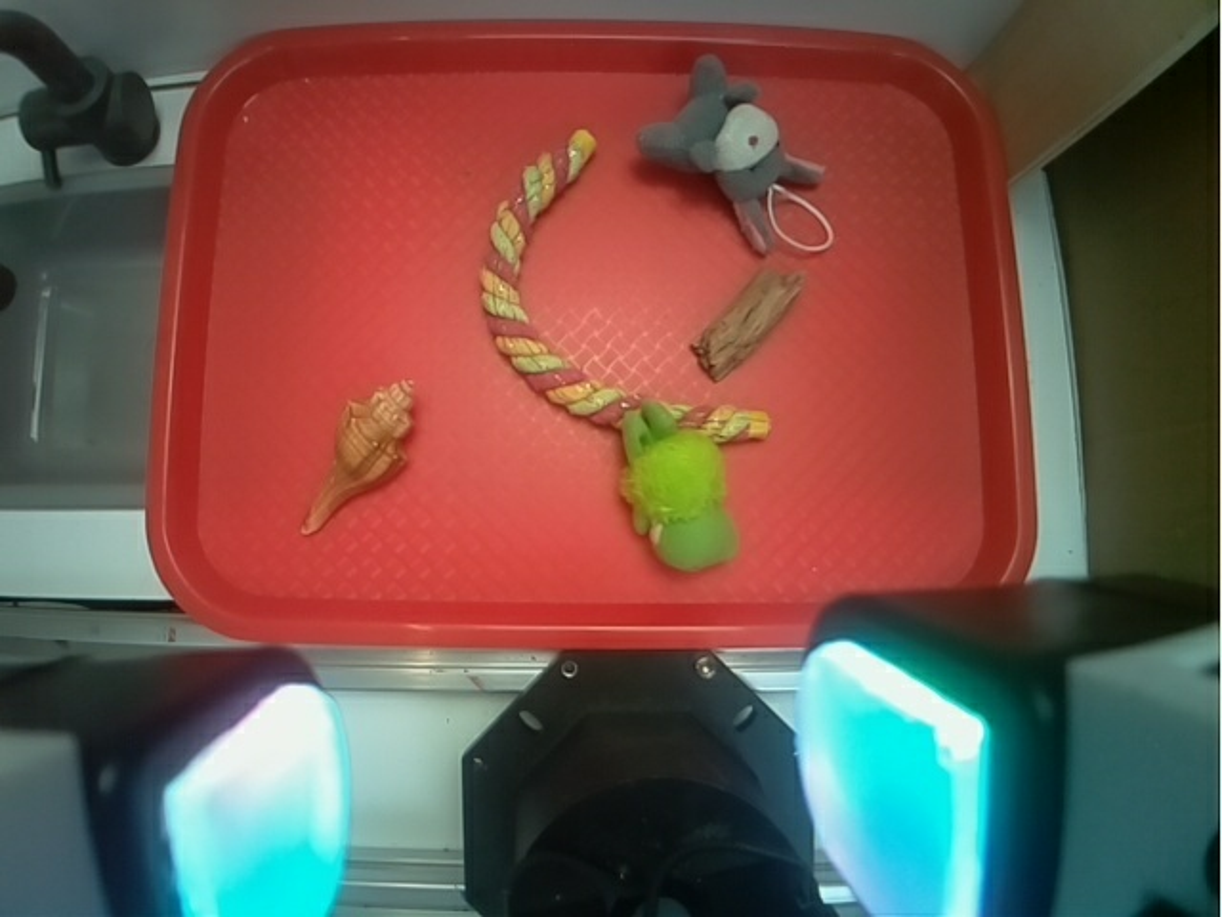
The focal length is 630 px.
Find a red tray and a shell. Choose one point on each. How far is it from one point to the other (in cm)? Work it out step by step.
Red tray: at (251, 574), depth ≈ 28.2 cm
Shell: at (367, 447), depth ≈ 26.6 cm
Difference in the image plane ≈ 8.2 cm
Depth difference = 28.2 - 26.6 = 1.6 cm
Straight-line distance = √(difference in the image plane² + depth difference²) = √(8.2² + 1.6²) = 8.4 cm
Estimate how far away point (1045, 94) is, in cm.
27.5
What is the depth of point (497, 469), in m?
0.29
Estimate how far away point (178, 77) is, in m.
0.31
